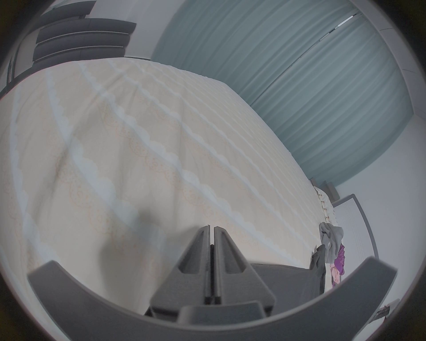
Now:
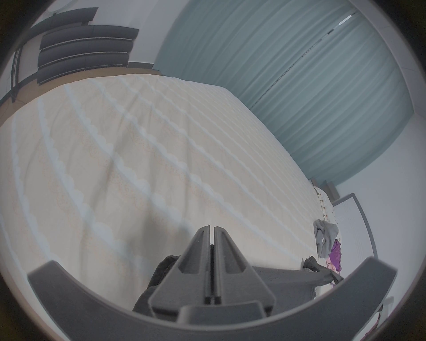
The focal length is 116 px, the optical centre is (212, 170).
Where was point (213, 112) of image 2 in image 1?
[213, 101]
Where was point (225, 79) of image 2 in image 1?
[224, 74]
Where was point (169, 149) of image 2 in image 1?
[154, 135]
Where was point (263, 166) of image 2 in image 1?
[270, 164]
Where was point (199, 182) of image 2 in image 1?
[195, 183]
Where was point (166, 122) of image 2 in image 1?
[153, 104]
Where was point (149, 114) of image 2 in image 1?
[132, 93]
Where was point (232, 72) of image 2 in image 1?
[232, 67]
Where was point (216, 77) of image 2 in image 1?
[215, 73]
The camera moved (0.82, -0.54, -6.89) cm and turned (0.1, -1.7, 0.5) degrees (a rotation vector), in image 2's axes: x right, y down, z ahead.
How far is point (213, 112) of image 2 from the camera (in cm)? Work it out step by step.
In image 1: (213, 101)
Lens distortion: too large to triangulate
Estimated depth ≈ 43.3 cm
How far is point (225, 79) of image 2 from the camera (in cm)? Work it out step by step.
In image 1: (224, 74)
Lens distortion: too large to triangulate
Estimated depth ≈ 117.9 cm
